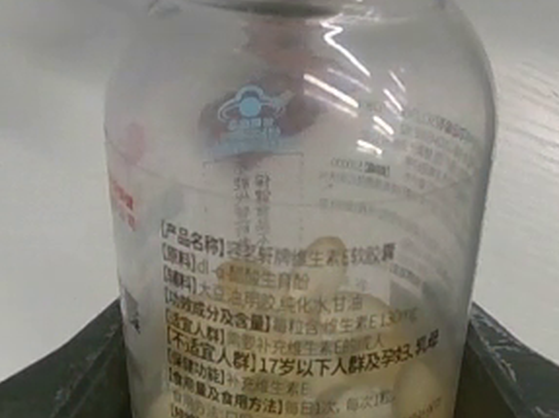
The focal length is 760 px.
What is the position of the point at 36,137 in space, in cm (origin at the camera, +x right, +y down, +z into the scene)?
(-13.5, -4.0, 42.8)

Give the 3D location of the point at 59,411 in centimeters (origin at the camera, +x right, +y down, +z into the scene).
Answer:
(-2.6, 2.4, 9.1)

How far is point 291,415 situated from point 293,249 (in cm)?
2.3

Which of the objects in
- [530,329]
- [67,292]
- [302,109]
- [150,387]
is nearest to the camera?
[302,109]

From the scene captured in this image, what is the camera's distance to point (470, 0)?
15.48 inches

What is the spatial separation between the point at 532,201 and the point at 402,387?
29.9 cm

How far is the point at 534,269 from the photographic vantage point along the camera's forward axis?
14.63 inches

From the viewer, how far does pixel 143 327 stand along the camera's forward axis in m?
0.10

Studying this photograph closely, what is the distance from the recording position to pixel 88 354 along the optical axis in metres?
0.11

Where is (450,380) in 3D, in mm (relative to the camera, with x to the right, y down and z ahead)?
(25, 25, 112)

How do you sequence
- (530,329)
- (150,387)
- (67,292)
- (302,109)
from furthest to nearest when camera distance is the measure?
1. (67,292)
2. (530,329)
3. (150,387)
4. (302,109)

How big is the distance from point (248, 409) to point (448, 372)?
30mm

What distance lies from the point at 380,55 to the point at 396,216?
0.02 m

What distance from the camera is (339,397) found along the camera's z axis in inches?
3.79

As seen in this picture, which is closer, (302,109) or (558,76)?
(302,109)

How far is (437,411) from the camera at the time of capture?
107 mm

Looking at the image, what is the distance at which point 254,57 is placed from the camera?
0.09 meters

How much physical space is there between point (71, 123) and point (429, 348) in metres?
0.36

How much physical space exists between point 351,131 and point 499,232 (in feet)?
1.02

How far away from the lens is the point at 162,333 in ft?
0.33

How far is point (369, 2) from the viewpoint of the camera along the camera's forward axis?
0.08 m

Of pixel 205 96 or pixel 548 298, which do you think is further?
pixel 548 298

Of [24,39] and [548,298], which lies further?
[24,39]
